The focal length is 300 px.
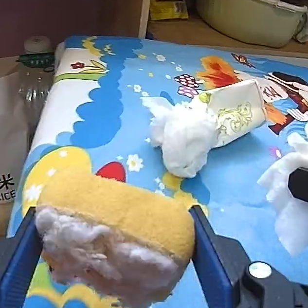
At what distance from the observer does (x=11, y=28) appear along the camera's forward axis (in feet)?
2.122

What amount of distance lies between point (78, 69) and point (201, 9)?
40.9 centimetres

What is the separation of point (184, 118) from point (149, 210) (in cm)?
15.4

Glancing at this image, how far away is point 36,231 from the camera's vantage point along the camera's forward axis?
100 mm

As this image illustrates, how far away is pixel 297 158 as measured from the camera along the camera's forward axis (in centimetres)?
16.4

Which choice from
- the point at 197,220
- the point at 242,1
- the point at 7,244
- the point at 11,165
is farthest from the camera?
the point at 11,165

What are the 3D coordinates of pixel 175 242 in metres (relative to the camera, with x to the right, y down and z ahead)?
(0.008, 0.030, 0.099)

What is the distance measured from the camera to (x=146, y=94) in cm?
34.9

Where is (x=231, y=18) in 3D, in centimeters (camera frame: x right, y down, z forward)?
(16.7, -27.8, 56.8)

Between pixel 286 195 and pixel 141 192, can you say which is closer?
pixel 141 192

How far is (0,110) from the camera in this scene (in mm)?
521

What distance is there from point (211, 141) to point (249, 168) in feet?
0.181

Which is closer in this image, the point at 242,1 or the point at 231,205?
the point at 231,205

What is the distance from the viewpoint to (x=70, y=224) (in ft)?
0.318

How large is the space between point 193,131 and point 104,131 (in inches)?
3.62

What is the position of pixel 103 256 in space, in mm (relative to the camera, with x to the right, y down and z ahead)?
(-17, 35, 98)

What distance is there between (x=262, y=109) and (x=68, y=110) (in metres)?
0.208

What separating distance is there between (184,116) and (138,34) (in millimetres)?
290

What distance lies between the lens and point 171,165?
24.7cm

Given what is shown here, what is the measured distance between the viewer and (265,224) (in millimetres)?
241

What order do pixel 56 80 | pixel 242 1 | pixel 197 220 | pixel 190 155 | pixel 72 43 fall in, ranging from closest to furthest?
pixel 197 220 → pixel 190 155 → pixel 56 80 → pixel 72 43 → pixel 242 1

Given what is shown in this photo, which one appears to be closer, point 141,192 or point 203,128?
point 141,192

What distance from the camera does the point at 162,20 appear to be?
60.1 cm
